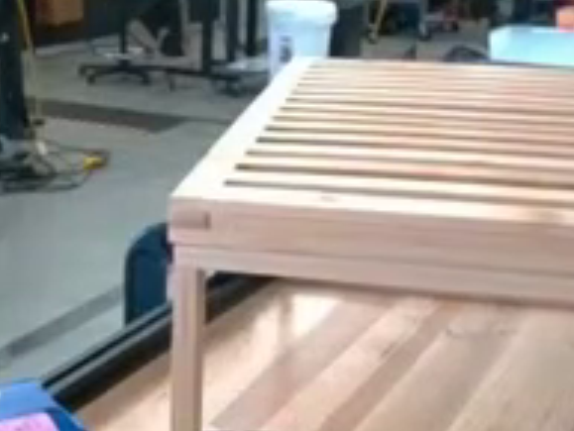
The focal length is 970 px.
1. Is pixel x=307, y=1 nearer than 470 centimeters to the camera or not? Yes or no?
No.
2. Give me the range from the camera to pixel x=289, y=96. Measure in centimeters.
Approximately 54.4 centimeters.
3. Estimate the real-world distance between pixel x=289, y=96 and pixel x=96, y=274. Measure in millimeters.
Approximately 2767 millimeters.
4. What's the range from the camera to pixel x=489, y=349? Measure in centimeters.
Approximately 65.1 centimeters.
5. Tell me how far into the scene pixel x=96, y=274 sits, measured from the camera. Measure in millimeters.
Approximately 3220 millimeters.
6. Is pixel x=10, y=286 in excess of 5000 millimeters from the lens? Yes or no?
No.
